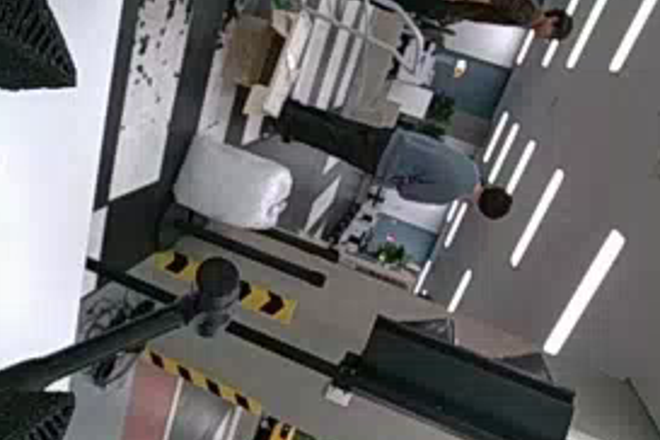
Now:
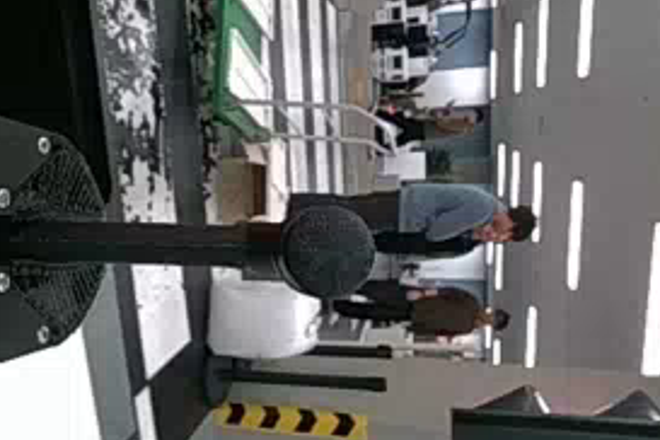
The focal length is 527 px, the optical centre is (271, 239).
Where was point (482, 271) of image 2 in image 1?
[437, 226]
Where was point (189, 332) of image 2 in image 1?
[160, 172]
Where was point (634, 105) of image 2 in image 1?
[646, 115]
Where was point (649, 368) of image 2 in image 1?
[549, 346]
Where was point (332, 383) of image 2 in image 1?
[276, 264]
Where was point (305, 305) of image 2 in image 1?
[276, 186]
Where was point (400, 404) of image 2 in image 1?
[330, 302]
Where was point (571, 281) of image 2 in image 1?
[514, 259]
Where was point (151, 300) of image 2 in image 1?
[134, 127]
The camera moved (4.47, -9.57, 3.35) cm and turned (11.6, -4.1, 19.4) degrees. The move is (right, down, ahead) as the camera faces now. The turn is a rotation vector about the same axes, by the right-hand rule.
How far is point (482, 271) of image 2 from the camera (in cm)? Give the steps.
Match in image 1: (437, 226)
Lens distortion: small
With the camera's turn undone = (437, 226) rotated by (-11.6, 4.1, -19.4) degrees = (484, 270)
Parallax in x = 484 - 482 = 2 px, too small to triangulate
Depth by eye ≈ 1144.2 cm
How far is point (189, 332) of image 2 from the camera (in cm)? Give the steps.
Match in image 1: (160, 172)
Lens distortion: small
With the camera's turn undone = (160, 172) rotated by (-11.6, 4.1, -19.4) degrees = (200, 311)
Parallax in y = 311 - 332 = -21 px
Pixels from centre = 311 - 239 = 72 px
Depth = (focal length * move down - pixels from centre * move ahead) / parallax = (527 * (-9.57) - 72 * 3.35) / (-21) = (-5043.39 - 241.2) / (-21) = -5284.59 / (-21) = 251.6 cm
